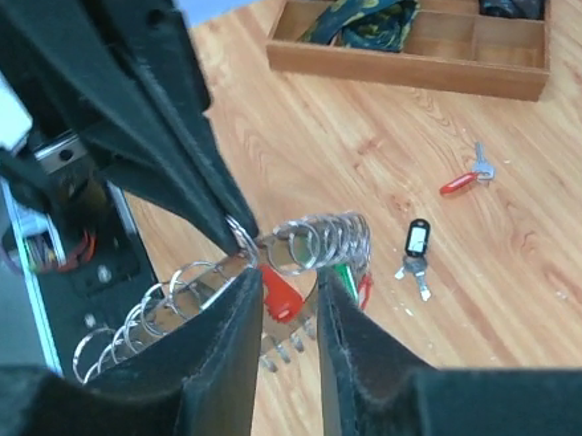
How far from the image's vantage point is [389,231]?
559 millimetres

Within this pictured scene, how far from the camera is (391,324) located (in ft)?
1.67

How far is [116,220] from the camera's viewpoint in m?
0.59

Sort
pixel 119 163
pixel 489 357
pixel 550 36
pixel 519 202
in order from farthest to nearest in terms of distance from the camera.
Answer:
pixel 550 36
pixel 519 202
pixel 489 357
pixel 119 163

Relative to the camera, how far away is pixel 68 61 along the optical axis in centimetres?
16.4

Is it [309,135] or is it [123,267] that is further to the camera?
[309,135]

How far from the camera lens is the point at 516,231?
1.779 feet

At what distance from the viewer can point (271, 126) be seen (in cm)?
65.0

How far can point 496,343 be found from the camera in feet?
1.60

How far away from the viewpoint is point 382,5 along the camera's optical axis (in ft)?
2.07

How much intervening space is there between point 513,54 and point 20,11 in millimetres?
648

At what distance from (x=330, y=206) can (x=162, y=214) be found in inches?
7.63

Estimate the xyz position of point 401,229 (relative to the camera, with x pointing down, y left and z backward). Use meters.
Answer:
(0.013, -0.120, -0.558)

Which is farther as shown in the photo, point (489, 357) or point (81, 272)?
point (81, 272)

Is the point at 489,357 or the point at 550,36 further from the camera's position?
the point at 550,36

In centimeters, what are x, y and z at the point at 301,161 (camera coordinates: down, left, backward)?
(-6.8, -1.3, -61.7)

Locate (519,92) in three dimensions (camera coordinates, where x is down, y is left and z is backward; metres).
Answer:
(-0.155, -0.280, -0.619)

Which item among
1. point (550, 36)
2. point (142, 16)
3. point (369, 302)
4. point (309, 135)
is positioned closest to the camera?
point (142, 16)

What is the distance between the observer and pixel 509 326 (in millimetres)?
493

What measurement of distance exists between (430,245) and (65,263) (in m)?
0.40

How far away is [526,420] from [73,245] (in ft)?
1.98

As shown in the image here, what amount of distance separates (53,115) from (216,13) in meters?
0.69

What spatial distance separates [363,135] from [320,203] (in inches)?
4.29
